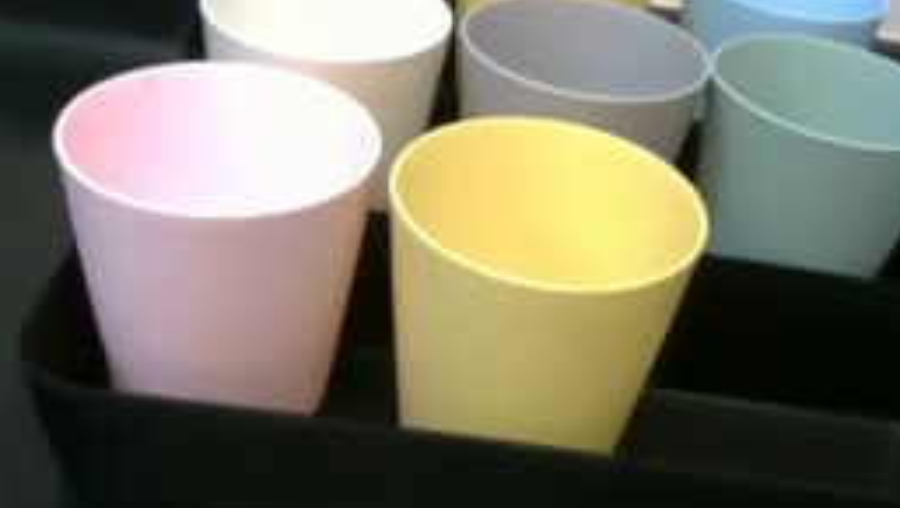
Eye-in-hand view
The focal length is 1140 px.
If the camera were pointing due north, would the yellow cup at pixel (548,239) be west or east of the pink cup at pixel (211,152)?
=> east
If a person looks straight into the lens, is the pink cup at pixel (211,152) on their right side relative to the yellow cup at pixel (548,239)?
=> yes
